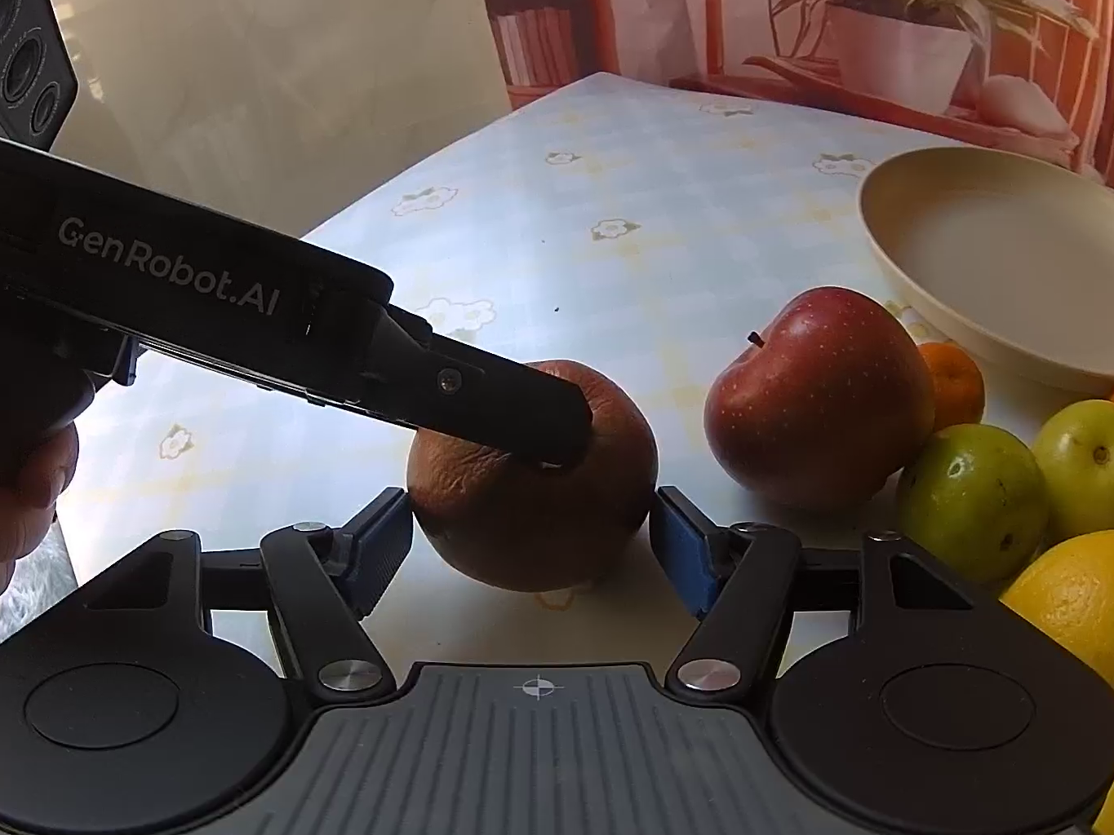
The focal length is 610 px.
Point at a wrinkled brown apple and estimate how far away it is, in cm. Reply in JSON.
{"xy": [507, 522], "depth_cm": 11.9}
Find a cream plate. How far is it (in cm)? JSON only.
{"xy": [1018, 257], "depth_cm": 22.9}
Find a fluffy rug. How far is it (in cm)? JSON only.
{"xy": [44, 576], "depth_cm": 21.0}
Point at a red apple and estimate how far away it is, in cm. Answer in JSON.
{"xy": [824, 408], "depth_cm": 13.7}
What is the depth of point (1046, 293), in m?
0.21
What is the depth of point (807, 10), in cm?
45.9
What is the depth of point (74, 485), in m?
0.26
